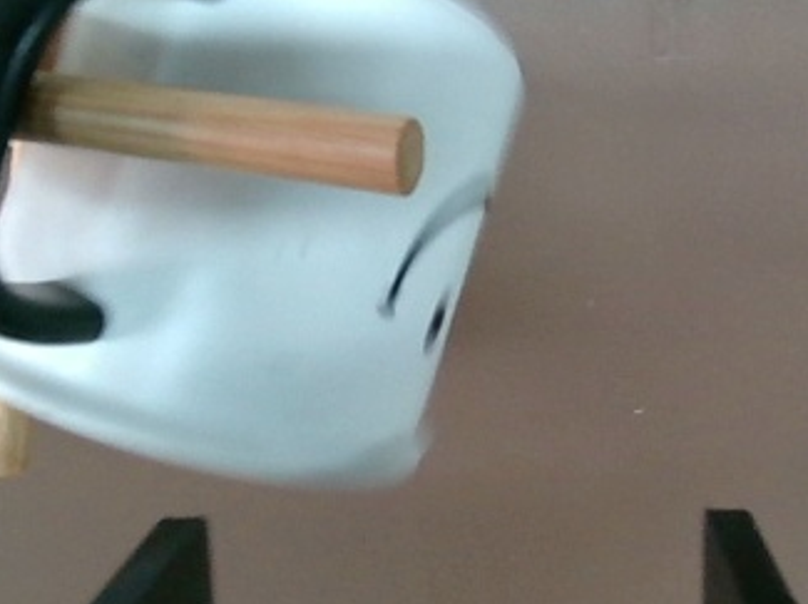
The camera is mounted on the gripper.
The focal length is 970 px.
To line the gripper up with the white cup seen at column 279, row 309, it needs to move 2.6 cm left.
